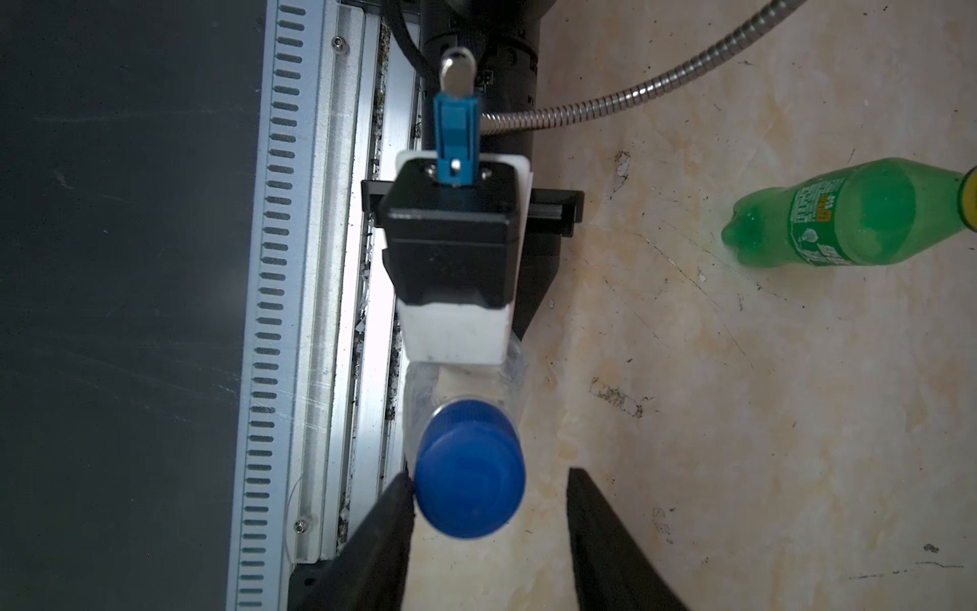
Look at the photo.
[request] how far the blue cap at 469,475 from gripper fingers
In cm, please. No need to be exact.
[reply] Around 1 cm
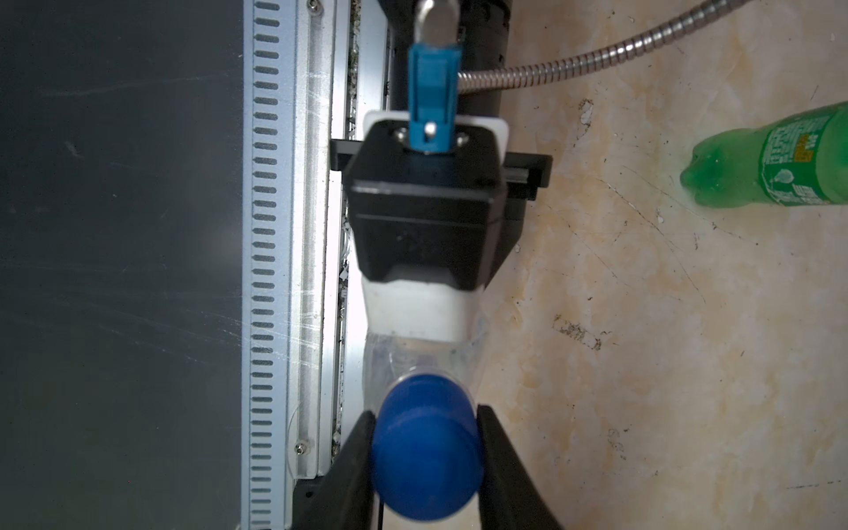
[request] how far the blue cap at 426,454 from gripper fingers
In cm, please. No need to be exact.
[reply] Around 2 cm
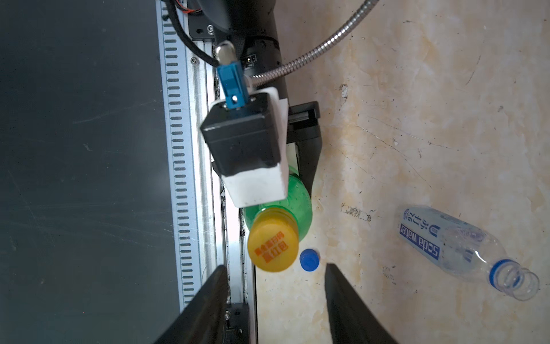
[request] how far the blue cap from gripper fingers
In cm, please. No need to be exact.
[reply] Around 26 cm
